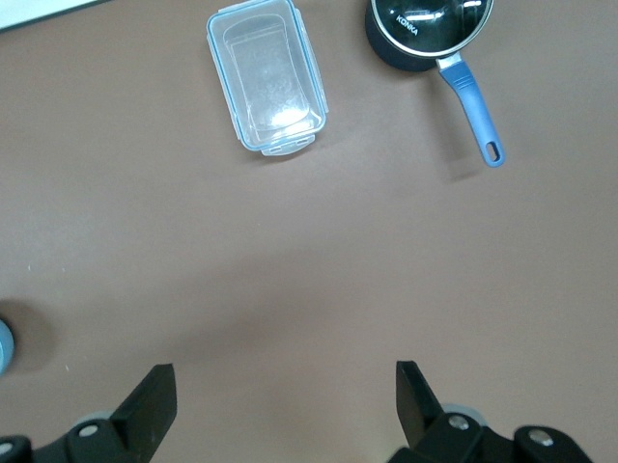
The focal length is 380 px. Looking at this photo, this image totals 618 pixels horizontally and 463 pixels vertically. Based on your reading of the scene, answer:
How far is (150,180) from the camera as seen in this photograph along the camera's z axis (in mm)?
621

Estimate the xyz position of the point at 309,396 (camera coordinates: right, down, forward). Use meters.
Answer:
(-0.004, 0.290, 0.659)

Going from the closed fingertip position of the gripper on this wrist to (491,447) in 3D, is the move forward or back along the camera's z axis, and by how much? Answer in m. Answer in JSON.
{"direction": "back", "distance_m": 0.064}

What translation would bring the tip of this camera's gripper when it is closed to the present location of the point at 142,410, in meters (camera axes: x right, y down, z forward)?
(-0.044, -0.003, -0.045)

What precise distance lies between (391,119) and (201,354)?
51.7 cm

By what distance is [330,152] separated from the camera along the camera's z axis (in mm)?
620

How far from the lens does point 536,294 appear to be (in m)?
0.640

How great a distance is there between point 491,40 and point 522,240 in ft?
1.090

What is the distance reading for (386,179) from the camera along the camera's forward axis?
0.625 m

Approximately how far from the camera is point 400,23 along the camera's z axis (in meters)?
0.548

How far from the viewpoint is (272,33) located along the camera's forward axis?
0.585 m

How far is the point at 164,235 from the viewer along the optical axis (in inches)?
24.91

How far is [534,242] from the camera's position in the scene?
631 millimetres

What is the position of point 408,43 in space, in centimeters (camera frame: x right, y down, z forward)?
(14.4, -27.9, 54.7)

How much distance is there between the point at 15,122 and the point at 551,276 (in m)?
0.937

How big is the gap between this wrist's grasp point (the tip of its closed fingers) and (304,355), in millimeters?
512

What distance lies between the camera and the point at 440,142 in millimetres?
615

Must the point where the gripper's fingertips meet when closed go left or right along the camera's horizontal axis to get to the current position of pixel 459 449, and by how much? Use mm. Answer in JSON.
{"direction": "right", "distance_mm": 48}

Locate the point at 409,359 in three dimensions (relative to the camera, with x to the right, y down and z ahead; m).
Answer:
(0.172, 0.221, 0.650)

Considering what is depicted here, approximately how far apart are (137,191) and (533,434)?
64.3 cm

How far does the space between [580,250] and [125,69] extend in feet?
2.684

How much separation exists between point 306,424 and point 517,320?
1.354ft
